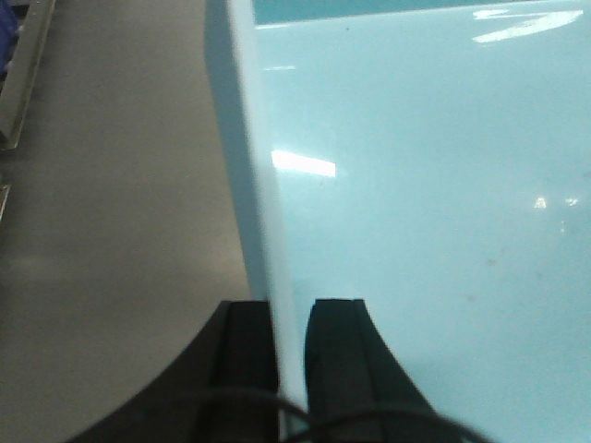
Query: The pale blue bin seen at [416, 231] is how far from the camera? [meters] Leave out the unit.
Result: 0.179
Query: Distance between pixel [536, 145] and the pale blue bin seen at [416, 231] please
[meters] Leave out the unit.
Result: 0.071
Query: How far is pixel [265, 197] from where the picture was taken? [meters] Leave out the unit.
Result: 0.110
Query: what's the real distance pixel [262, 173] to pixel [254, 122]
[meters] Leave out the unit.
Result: 0.013
